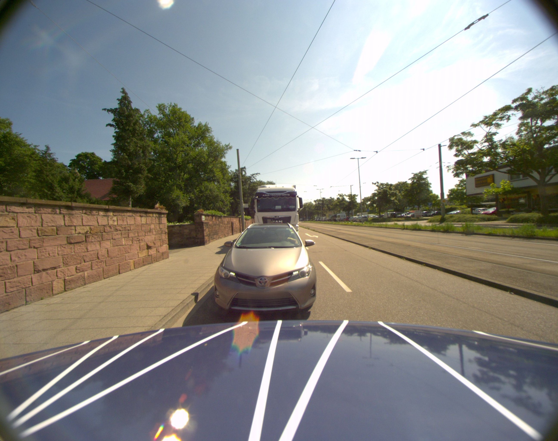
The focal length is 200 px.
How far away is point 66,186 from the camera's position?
1966 cm

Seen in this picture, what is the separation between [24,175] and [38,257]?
37.4 metres

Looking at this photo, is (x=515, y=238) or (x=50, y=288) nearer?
(x=50, y=288)

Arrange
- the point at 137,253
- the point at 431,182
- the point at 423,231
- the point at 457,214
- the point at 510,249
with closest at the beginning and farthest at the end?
1. the point at 137,253
2. the point at 510,249
3. the point at 423,231
4. the point at 457,214
5. the point at 431,182

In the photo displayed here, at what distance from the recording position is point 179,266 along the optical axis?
23.5ft

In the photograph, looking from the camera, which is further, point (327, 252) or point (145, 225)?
point (327, 252)

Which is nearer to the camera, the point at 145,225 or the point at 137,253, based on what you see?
the point at 137,253

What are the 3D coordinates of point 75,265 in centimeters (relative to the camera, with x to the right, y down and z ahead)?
(-465, 98, 447)

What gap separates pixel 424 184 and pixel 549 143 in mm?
24092

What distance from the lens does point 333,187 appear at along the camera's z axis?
25523 millimetres

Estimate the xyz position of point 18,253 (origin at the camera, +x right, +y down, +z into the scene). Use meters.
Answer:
(-4.67, 0.55, 3.50)

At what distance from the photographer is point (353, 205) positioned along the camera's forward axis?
63.2 meters

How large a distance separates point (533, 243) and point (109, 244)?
15.9m

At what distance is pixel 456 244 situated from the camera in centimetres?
950

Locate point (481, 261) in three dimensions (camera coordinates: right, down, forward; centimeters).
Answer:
(651, 123, 632)

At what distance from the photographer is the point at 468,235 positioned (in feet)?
38.1

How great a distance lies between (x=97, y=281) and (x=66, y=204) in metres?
20.5

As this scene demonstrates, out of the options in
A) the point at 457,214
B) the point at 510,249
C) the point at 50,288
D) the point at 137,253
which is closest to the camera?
the point at 50,288

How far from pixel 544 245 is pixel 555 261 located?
3601 millimetres

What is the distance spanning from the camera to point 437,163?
26927 mm

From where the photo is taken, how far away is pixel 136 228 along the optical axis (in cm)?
640

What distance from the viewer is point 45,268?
390 cm

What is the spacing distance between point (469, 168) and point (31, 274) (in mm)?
28782
